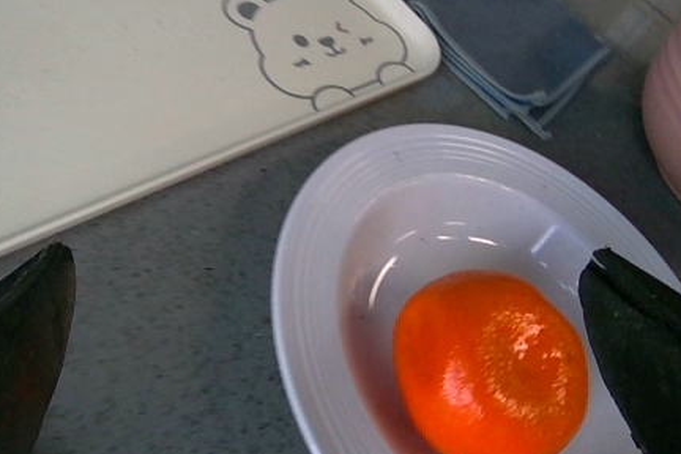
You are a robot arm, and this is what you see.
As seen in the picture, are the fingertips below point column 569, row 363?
no
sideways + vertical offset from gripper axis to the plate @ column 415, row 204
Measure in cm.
right: 6.4, then down: 11.4
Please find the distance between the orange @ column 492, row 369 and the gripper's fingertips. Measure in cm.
15.4
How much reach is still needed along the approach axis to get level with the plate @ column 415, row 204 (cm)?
17.1
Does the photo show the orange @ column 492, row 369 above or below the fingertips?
below
